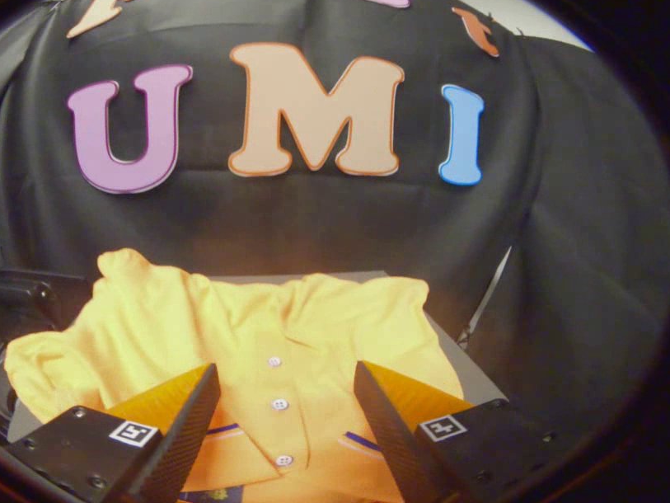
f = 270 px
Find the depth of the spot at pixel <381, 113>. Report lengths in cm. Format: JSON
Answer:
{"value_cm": 45.3}
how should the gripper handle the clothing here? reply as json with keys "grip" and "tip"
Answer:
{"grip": "gently pinch a fold or edge of the fabric", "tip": "avoid pulling on the buttons and lift slowly so it doesn't snag"}
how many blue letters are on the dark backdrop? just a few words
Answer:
just one
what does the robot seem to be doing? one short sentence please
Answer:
it looks like it's getting ready to handle or fold a piece of clothing.
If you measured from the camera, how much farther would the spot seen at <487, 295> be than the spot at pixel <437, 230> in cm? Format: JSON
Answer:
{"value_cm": 20.7}
